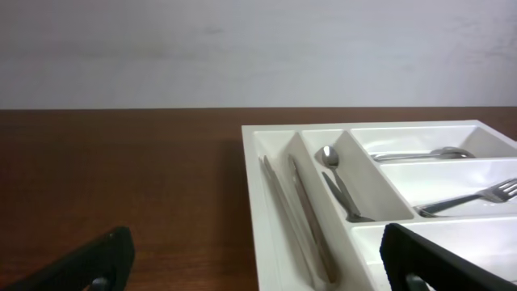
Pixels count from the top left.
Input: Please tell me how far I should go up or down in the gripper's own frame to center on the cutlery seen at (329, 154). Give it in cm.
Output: down 14.1cm
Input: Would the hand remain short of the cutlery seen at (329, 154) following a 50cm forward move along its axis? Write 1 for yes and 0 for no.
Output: 0
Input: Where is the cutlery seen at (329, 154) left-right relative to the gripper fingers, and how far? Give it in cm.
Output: right 12.0cm
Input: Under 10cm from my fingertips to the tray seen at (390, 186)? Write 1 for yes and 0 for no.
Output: 0
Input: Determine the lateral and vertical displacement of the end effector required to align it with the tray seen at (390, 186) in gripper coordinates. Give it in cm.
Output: right 16.2cm; down 11.4cm
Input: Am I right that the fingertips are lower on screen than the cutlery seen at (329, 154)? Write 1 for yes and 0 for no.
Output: 1
